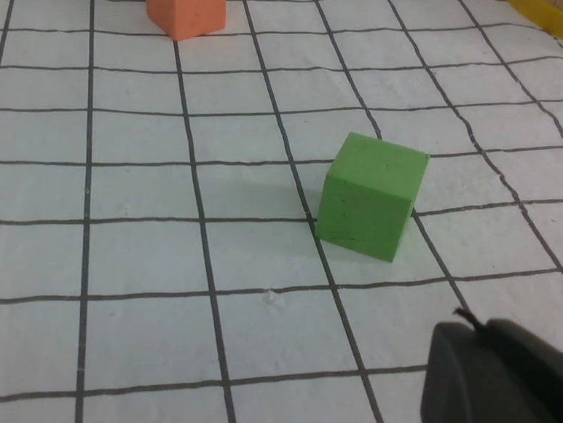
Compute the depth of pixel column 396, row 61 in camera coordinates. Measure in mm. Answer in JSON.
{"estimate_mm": 404}
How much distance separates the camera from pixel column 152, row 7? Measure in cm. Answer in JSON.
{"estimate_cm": 39.0}
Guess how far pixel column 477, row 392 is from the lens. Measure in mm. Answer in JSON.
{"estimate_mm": 96}
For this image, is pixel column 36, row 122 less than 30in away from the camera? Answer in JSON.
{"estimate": true}
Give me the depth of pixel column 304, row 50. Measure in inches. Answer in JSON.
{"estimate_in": 15.8}
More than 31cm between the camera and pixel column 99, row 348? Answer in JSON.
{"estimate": false}
